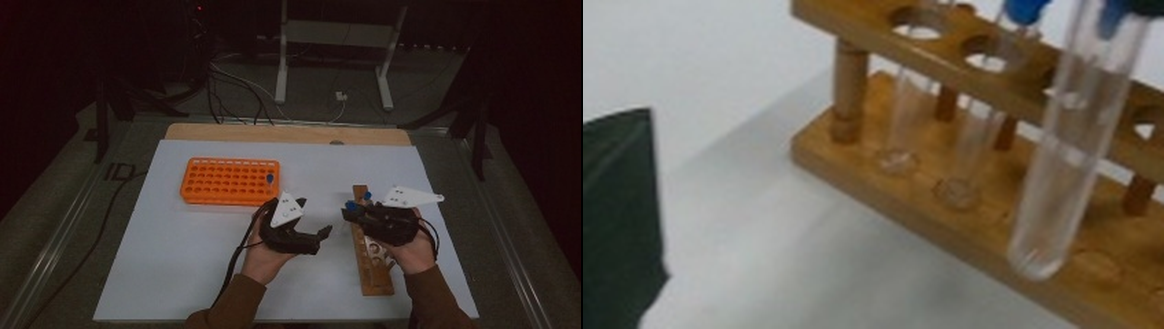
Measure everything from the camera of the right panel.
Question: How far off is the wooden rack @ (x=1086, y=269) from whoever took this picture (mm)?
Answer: 262

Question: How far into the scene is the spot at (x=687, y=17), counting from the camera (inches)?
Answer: 15.3

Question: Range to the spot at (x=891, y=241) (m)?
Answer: 0.284

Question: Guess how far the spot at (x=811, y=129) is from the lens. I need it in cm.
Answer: 30.7

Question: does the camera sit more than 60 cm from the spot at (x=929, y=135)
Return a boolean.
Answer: false

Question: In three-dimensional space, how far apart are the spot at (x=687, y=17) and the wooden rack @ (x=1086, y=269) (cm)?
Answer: 25.6

